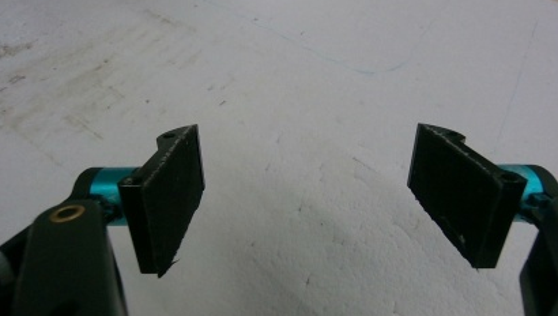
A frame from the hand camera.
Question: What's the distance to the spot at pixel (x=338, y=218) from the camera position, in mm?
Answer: 143 millimetres

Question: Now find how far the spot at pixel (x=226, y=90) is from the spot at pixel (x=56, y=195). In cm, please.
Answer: 10.3 centimetres

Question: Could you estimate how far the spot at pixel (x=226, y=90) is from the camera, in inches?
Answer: 7.2 inches

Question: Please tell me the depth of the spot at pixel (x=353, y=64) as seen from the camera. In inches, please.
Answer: 8.0 inches

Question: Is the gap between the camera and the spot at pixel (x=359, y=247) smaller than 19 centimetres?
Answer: yes

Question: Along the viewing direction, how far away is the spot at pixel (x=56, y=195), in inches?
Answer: 5.5 inches

